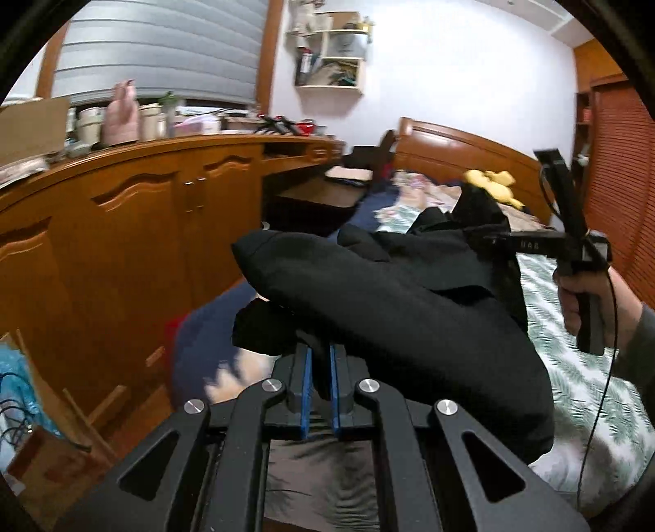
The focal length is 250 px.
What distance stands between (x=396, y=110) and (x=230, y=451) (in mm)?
2155

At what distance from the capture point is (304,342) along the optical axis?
10.5cm

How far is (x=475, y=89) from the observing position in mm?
1300

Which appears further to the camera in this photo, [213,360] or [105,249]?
[105,249]

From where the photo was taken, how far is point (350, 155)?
1736 mm

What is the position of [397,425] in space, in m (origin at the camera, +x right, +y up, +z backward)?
(0.020, -0.040, -0.057)

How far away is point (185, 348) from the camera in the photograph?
266 millimetres

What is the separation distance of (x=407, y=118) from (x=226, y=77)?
1.336 metres

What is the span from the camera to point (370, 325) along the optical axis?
0.105m

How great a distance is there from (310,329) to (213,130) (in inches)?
35.02

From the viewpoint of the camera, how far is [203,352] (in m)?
0.257

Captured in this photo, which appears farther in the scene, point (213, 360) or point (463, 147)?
point (463, 147)

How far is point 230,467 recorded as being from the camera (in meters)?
0.043

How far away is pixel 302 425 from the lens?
2.51 inches

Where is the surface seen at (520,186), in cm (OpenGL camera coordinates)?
(155.6, 70.2, -142.5)

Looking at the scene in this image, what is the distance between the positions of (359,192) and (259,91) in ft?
3.184

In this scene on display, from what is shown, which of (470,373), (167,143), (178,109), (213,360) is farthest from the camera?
(178,109)

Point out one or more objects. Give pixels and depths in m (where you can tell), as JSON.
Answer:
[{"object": "cardboard box", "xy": [45, 463]}, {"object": "wooden headboard", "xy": [463, 152], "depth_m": 1.521}, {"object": "large black garment", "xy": [409, 311], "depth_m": 0.113}]
